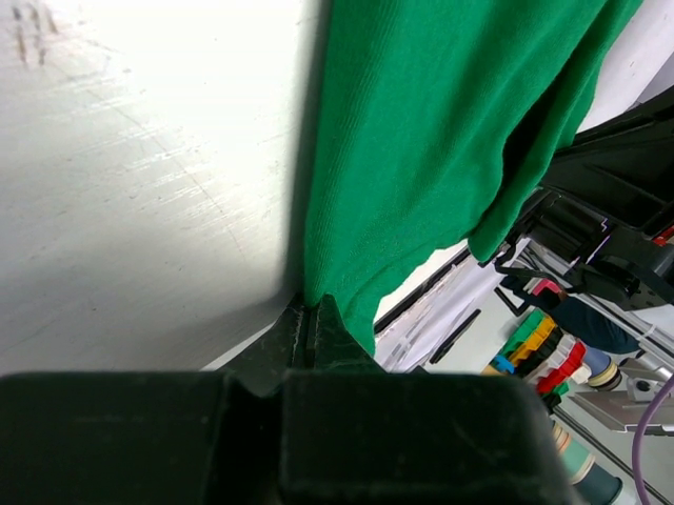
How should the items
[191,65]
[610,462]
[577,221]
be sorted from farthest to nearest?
[610,462] > [577,221] > [191,65]

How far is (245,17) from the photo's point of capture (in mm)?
63

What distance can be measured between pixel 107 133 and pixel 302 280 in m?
0.091

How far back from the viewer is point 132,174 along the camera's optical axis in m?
0.067

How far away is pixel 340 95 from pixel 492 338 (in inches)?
113.53

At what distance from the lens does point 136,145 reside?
0.064m

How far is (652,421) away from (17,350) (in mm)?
959

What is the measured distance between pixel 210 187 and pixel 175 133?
0.61 inches

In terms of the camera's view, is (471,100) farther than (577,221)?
No

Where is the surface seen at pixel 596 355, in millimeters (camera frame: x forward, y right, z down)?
(2600, 1700, 627)

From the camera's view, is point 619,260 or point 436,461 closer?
point 436,461

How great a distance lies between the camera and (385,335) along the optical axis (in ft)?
1.007

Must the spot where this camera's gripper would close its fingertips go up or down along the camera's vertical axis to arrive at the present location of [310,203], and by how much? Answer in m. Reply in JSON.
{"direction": "up", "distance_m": 0.031}

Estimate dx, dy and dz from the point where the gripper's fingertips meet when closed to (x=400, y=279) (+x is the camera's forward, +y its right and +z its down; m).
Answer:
(0.049, 0.040, -0.006)

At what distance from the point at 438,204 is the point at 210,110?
122 millimetres

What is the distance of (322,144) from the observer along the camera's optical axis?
0.095 m

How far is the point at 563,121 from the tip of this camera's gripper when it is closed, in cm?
13.6

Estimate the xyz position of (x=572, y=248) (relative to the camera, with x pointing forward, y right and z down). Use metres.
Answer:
(0.433, 0.257, -0.008)

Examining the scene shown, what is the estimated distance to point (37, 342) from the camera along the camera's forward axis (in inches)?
2.94

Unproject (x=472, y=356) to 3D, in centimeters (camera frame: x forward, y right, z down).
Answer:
(258.4, 89.8, 62.5)

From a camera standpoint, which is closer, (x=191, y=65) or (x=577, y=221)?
(x=191, y=65)

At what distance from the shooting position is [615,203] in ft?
0.836

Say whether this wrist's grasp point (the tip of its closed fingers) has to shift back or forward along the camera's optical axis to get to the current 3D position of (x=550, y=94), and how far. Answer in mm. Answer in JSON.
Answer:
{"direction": "forward", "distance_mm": 22}

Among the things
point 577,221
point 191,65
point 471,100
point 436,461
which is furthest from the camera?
point 577,221

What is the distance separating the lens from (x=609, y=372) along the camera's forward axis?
255.9 centimetres

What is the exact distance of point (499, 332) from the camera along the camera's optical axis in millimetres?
2741
